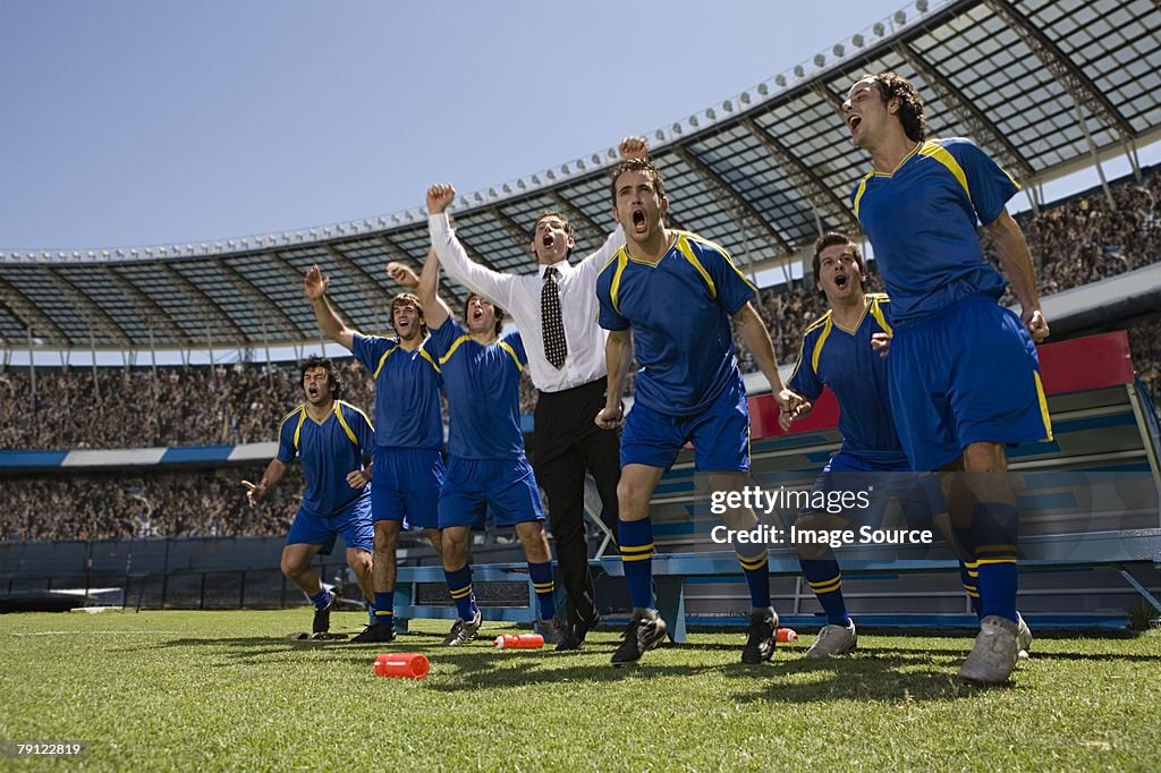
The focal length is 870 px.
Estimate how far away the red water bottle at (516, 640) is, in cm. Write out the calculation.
Opposite edges: (493, 641), (545, 641)
Actual size ≈ 34.2 cm
Size in pixels = 545 - 493 = 52 px
Depth = focal length · actual size / size in pixels = 870 · 34.2 / 52 = 572.2 cm
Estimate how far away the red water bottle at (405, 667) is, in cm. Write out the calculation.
Opposite edges: (373, 666), (430, 666)
Actual size ≈ 24.6 cm
Size in pixels = 430 - 373 = 57 px
Depth = focal length · actual size / size in pixels = 870 · 24.6 / 57 = 375.5 cm
